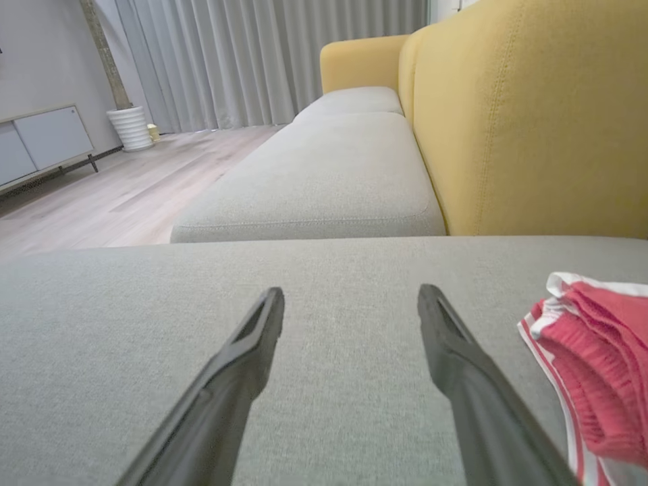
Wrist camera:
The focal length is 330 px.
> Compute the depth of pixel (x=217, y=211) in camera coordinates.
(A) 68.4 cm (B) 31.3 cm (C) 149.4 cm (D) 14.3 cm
(A)
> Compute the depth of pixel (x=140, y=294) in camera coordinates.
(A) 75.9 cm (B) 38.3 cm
(B)
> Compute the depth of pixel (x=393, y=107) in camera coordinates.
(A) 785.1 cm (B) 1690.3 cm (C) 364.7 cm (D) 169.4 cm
(D)
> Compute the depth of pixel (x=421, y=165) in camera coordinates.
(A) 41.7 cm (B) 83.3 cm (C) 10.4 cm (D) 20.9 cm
(B)
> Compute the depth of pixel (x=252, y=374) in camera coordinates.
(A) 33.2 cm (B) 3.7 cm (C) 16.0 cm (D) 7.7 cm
(D)
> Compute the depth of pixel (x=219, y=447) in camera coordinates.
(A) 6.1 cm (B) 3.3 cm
(A)
